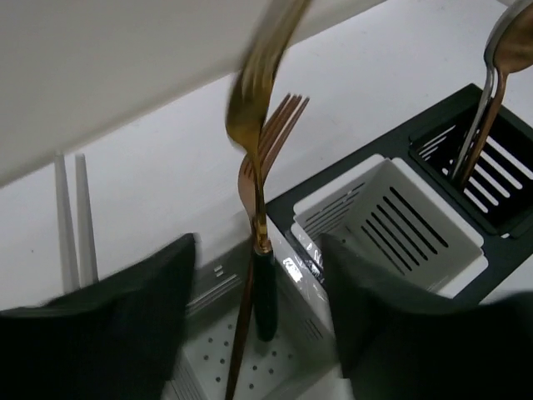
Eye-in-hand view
so is the gold fork at (272, 137) within 90 millimeters of the fingertips in a straight line or what?
Options: No | Yes
=> Yes
Moving the dark green handle at (265, 287) toward the gold fork at (272, 137): up or down, as seen in the picture?
Options: down | up
=> up
